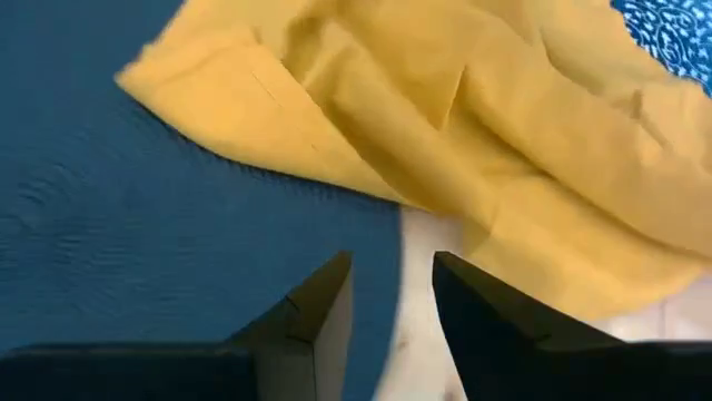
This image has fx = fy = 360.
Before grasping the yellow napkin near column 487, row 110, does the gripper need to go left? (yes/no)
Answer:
no
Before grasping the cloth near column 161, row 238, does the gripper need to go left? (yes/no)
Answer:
yes
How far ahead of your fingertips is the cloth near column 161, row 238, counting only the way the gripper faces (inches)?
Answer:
2.5in from the fingertips.
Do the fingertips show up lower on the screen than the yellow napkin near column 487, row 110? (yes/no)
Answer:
Yes.
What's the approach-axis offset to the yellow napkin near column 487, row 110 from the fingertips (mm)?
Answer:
126mm in the pointing direction.
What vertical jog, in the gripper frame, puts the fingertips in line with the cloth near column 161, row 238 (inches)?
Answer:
Go 0.9in down.
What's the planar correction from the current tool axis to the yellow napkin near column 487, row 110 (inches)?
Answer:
You'd move 2.6in right and 1.3in up.
